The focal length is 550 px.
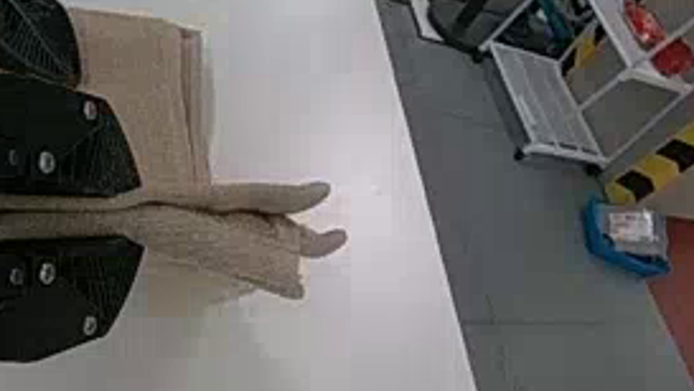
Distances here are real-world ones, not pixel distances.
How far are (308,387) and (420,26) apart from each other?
2112 millimetres

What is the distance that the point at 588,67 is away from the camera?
2.322 meters

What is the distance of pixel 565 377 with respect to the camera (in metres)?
1.561

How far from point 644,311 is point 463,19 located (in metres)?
1.324

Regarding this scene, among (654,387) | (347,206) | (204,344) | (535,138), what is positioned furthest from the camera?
(535,138)

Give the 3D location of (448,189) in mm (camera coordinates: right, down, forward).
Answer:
(325, -19, 1789)

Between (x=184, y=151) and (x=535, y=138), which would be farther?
(x=535, y=138)

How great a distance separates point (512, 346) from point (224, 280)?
4.387 feet

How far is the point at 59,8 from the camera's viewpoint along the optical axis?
1.201ft

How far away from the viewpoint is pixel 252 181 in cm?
42.1

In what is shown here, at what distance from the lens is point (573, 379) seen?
5.137 feet

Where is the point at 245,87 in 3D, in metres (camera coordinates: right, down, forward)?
(-0.088, -0.093, 0.476)

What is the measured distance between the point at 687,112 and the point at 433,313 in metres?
1.890

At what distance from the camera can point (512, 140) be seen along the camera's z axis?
2.108m

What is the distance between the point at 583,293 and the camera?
1802 millimetres

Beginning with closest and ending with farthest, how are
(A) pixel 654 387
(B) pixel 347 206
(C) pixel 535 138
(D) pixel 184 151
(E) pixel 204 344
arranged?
(E) pixel 204 344 < (D) pixel 184 151 < (B) pixel 347 206 < (A) pixel 654 387 < (C) pixel 535 138

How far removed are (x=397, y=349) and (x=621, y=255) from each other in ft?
5.800

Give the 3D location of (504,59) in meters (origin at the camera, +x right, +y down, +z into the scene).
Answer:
(0.633, -0.547, 2.262)

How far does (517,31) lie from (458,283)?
148.1cm

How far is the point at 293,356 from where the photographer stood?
0.354m

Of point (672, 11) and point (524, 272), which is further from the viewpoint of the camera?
point (672, 11)

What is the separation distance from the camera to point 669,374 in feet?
5.809

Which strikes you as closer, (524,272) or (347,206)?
(347,206)
